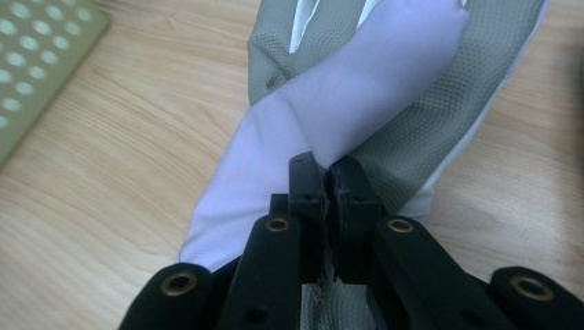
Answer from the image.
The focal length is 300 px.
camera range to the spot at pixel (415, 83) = 8.1 centimetres
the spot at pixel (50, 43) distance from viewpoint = 22.8 centimetres
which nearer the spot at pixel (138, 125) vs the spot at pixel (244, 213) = the spot at pixel (244, 213)
